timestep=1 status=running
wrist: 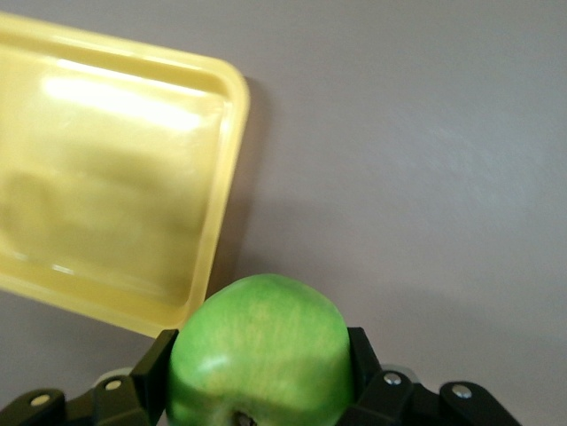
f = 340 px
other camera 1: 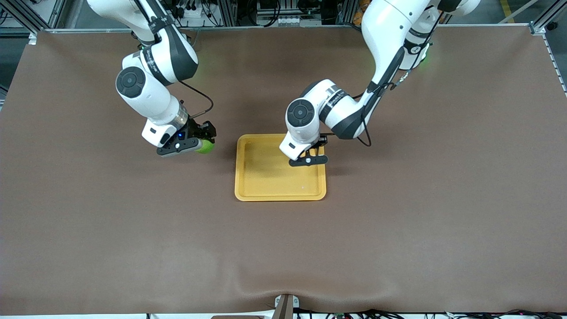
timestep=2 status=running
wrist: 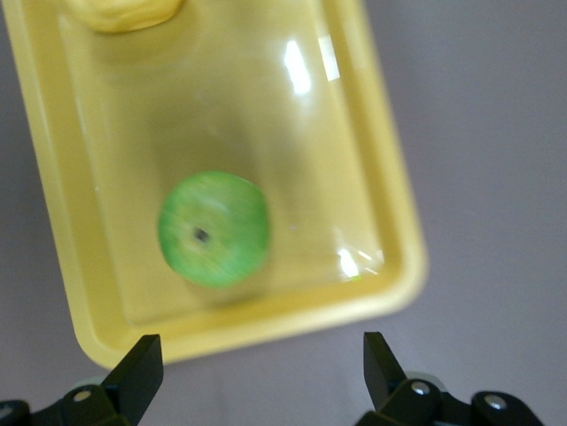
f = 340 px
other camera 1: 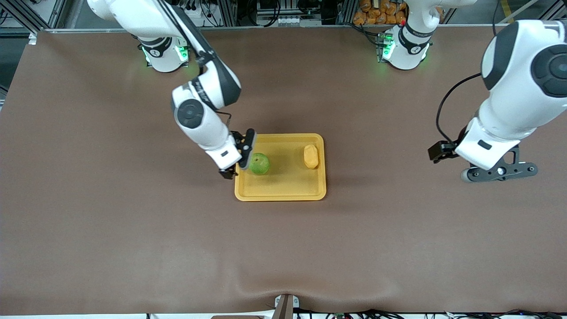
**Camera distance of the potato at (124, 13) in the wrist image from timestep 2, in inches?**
10.5 inches

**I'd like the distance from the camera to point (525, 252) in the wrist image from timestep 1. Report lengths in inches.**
11.7 inches

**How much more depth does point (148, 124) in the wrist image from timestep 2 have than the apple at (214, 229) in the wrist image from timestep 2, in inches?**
3.0 inches

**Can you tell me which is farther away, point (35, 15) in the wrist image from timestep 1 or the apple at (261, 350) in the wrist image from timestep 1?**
point (35, 15) in the wrist image from timestep 1

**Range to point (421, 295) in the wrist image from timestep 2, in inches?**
10.7 inches

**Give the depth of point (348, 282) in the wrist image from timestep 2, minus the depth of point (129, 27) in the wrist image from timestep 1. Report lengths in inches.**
-2.5 inches

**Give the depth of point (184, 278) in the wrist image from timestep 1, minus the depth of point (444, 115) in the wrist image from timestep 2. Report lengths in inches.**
2.6 inches

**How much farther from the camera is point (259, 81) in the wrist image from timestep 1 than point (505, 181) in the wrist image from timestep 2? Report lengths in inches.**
1.8 inches

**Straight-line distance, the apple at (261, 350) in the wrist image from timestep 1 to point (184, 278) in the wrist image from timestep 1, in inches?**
9.7 inches

